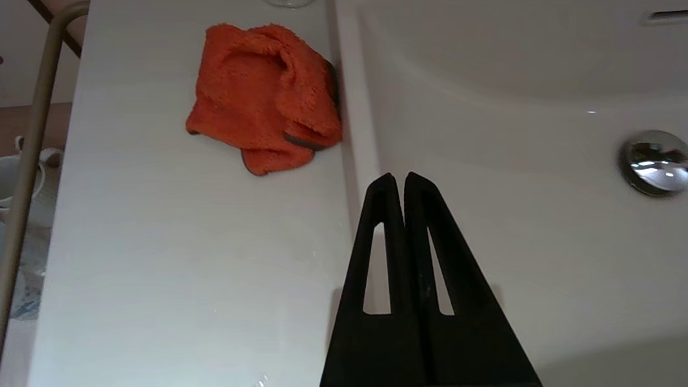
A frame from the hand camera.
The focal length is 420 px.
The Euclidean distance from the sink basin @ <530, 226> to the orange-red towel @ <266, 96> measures twenty-five centimetres.
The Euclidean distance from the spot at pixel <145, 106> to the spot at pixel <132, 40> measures eight centimetres.
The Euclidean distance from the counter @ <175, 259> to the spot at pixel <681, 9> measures forty-eight centimetres.
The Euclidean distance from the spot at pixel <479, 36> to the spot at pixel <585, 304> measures twenty-five centimetres.
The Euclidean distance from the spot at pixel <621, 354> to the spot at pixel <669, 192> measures seventeen centimetres.
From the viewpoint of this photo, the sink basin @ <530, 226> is thirty-seven centimetres away.
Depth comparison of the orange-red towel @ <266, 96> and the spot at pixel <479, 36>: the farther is the spot at pixel <479, 36>.
